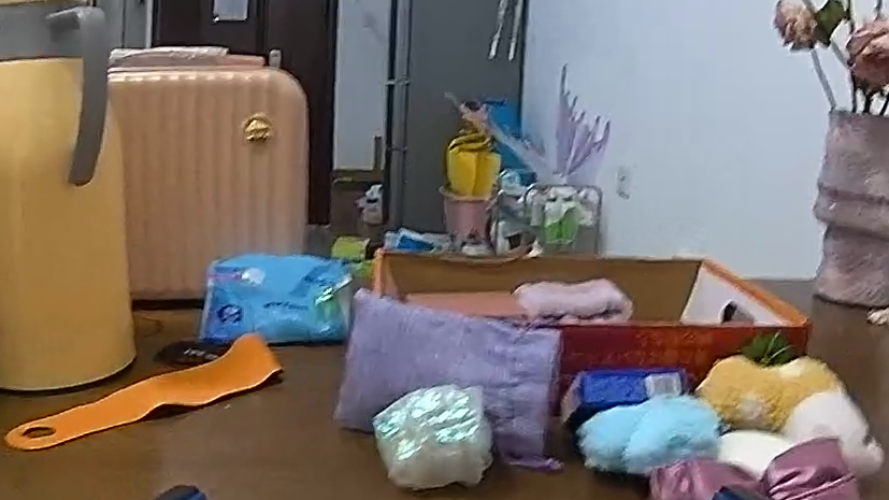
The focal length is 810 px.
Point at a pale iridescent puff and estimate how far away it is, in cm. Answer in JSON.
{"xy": [434, 437], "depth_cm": 44.1}
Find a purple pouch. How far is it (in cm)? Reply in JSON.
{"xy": [445, 370], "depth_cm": 49.3}
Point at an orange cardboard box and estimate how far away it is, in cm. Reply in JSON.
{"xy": [682, 332], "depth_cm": 56.1}
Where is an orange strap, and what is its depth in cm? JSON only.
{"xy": [144, 402], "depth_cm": 54.2}
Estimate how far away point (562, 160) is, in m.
2.810
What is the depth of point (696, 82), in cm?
181.1
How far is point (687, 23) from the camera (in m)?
1.842
